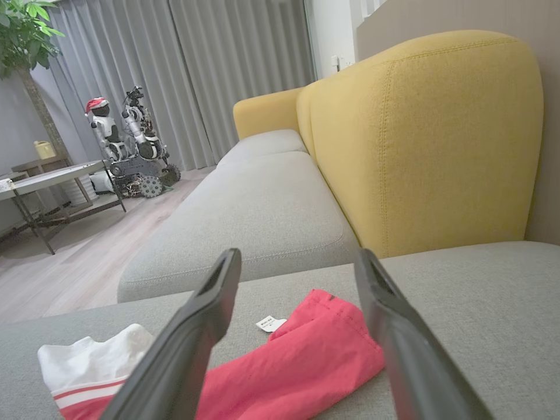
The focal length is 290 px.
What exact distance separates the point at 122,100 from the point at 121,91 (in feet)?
0.32

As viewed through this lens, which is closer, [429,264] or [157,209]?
[429,264]

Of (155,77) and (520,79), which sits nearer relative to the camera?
(520,79)

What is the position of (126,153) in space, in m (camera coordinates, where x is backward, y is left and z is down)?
(-3.292, 1.685, -0.619)

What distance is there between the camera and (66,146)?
347.9 cm

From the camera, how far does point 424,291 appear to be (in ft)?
1.15

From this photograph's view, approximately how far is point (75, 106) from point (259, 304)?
4270 millimetres

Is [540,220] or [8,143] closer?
[540,220]

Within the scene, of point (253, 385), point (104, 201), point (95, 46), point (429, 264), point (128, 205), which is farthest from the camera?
point (95, 46)

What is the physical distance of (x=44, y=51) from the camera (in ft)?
9.06

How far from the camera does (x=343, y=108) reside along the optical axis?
2.295 ft

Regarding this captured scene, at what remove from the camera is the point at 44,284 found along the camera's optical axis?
4.981 ft

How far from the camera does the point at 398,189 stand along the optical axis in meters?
0.51

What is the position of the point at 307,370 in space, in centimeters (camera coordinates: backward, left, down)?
(-24.4, -2.4, 14.3)

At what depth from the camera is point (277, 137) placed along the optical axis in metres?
2.33

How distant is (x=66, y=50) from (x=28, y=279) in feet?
9.93

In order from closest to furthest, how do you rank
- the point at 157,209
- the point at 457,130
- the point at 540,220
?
the point at 457,130 < the point at 540,220 < the point at 157,209

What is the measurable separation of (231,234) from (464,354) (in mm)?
536

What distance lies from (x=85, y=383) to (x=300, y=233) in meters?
0.47

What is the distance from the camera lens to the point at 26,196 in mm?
2522

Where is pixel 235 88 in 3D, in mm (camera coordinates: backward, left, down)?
(-3533, 518, -1424)

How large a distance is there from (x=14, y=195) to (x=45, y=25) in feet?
6.70

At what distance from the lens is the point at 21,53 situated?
2.76m
